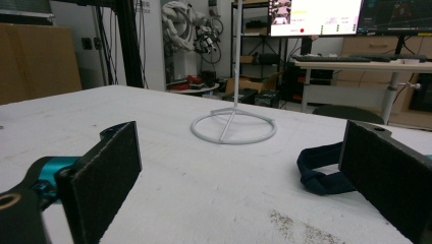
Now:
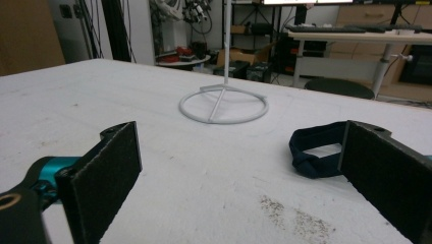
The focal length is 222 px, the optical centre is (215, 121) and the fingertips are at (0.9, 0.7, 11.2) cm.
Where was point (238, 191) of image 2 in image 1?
[248, 206]
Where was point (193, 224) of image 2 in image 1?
[205, 234]
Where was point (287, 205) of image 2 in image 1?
[296, 220]
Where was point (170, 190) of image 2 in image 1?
[183, 203]
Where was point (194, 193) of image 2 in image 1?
[205, 206]
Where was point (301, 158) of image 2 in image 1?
[309, 175]
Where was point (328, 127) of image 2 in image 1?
[335, 146]
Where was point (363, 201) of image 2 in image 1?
[371, 218]
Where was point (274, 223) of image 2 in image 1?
[284, 236]
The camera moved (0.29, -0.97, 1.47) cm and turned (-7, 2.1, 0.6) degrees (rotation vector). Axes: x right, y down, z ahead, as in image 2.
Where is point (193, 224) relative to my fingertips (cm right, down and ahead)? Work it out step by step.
Same point in image 1: (205, 234)
Lens distortion: small
Without the rotation = (205, 234) rotated by (7, -2.1, -0.6) degrees = (199, 202)
Parallax in y = 202 - 224 = -22 px
Pixels from centre = 202 - 121 = 81 px
Depth = (focal length × move down - pixels from centre × move ahead) / parallax = (222 × (-0.97) - 81 × 1.47) / (-22) = (-215.34 - 119.07) / (-22) = -334.41 / (-22) = 15.2 cm
Right of the camera = (x - centre x) × depth / focal length = (193 - 215) × 15.2 / 222 = -1.5 cm
Down from the camera = (y - centre y) × depth / focal length = (224 - 121) × 15.2 / 222 = 7.1 cm
From the fingertips = (right, down, depth) - fingertips = (-1.5, 7.1, 15.2) - (0.9, 0.7, 11.2) = (-2.4, 6.4, 4.0) cm
Between the fingers? no
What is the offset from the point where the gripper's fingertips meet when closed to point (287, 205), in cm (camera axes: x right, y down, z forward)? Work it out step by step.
Same point in image 1: (296, 220)
Lens distortion: small
Without the rotation = (296, 220) rotated by (7, -2.1, -0.6) degrees = (284, 187)
Parallax in y = 187 - 205 = -18 px
Pixels from centre = 187 - 121 = 66 px
Depth = (focal length × move down - pixels from centre × move ahead) / parallax = (222 × (-0.97) - 66 × 1.47) / (-18) = (-215.34 - 97.02) / (-18) = -312.36 / (-18) = 17.4 cm
Right of the camera = (x - centre x) × depth / focal length = (287 - 215) × 17.4 / 222 = 5.6 cm
Down from the camera = (y - centre y) × depth / focal length = (205 - 121) × 17.4 / 222 = 6.6 cm
From the fingertips = (right, down, depth) - fingertips = (5.6, 6.6, 17.4) - (0.9, 0.7, 11.2) = (4.7, 5.9, 6.2) cm
Between the fingers? no
